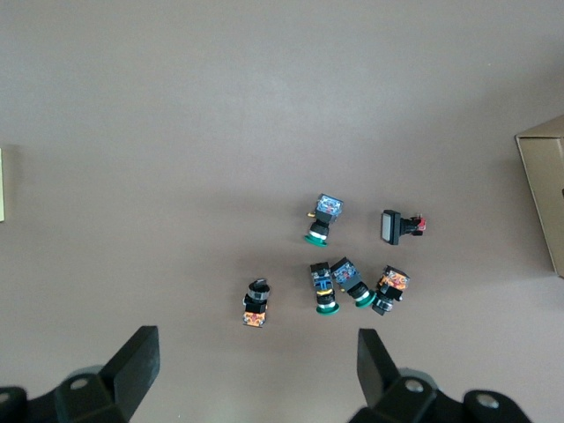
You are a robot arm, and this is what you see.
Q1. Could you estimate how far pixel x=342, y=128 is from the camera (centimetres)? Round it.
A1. Roughly 52 centimetres.

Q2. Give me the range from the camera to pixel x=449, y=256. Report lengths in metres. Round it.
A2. It's 0.56 metres away.

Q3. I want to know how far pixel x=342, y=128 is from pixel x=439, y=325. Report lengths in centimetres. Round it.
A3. About 37 centimetres apart.

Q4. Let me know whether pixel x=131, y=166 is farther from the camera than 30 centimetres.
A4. Yes

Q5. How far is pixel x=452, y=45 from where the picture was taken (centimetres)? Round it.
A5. The camera is 50 centimetres from pixel x=452, y=45.

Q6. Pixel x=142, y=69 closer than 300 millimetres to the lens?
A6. No

